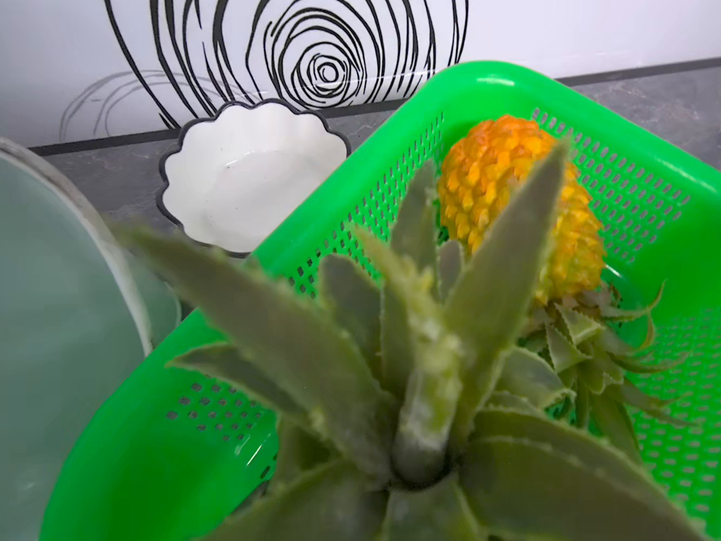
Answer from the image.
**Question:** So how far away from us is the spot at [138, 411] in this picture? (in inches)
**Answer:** 7in

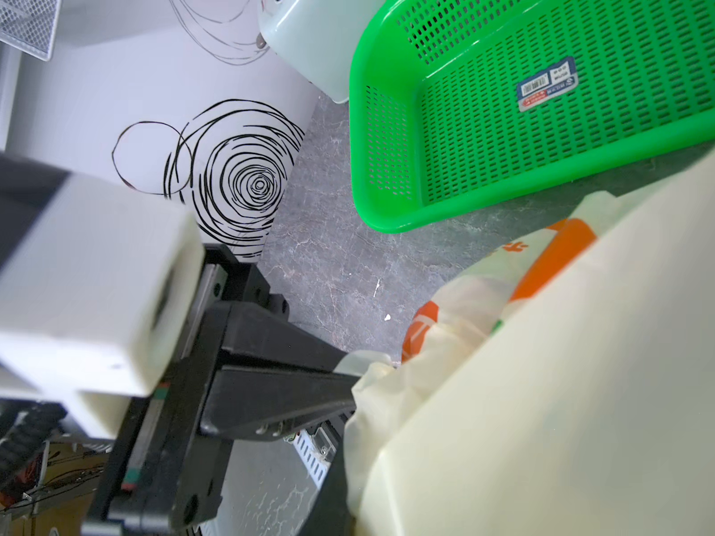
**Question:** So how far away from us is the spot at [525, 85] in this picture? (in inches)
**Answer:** 12in

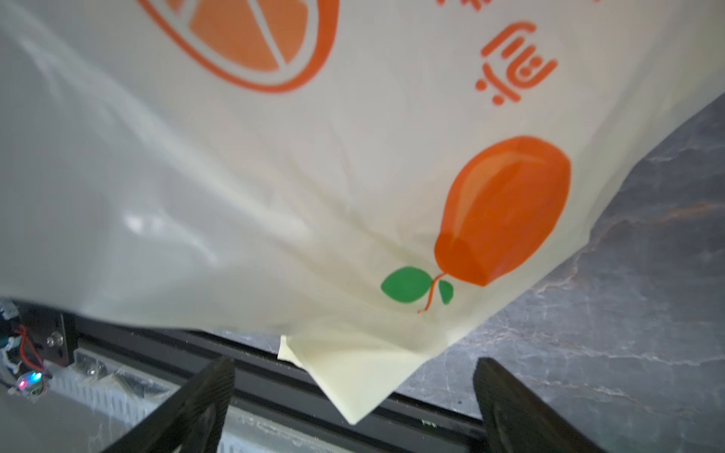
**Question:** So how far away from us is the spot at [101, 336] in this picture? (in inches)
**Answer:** 11in

